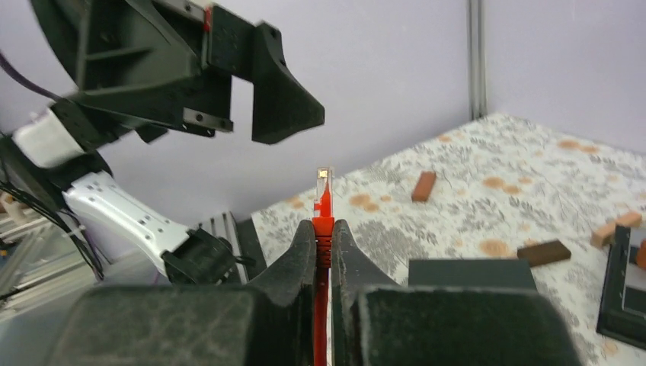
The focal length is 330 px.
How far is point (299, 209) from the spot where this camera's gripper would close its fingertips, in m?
0.583

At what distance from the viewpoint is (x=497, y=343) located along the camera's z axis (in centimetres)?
3.0

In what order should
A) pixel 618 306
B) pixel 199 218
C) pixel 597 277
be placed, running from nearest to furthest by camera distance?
1. pixel 618 306
2. pixel 597 277
3. pixel 199 218

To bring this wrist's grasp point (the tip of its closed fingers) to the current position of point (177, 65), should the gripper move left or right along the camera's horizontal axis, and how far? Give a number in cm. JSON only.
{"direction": "left", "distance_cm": 6.7}

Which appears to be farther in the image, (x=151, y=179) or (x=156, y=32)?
(x=151, y=179)

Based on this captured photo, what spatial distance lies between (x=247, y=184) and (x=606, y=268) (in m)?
0.668

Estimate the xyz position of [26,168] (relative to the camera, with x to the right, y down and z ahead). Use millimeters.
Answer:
(-408, -24, 443)

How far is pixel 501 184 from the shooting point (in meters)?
0.629

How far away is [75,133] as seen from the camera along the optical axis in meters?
0.322

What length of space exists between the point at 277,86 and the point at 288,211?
1.658 ft

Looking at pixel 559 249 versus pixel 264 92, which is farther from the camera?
pixel 559 249

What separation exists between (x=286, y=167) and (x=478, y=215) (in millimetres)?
437

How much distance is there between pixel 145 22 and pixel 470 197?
588 mm

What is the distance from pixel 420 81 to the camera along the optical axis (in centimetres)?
83.0

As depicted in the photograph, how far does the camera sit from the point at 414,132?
887 millimetres

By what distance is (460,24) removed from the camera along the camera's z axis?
80.2 centimetres

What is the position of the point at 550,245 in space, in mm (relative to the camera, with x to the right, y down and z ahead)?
(319, 84, 464)

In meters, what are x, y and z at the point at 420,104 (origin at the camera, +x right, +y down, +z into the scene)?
(0.245, -0.214, 0.859)

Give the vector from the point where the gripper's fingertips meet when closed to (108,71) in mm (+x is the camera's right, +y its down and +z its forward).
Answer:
(-121, -83, 33)

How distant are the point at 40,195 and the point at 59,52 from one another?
0.990ft

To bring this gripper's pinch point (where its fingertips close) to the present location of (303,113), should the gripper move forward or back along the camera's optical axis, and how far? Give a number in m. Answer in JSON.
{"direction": "forward", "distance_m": 0.077}

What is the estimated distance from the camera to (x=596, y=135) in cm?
66.3

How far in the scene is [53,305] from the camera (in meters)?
0.660

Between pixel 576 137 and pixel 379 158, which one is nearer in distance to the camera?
pixel 576 137

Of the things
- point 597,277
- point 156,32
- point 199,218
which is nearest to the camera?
point 156,32

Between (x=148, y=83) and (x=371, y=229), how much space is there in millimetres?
502

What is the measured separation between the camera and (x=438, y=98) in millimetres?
869
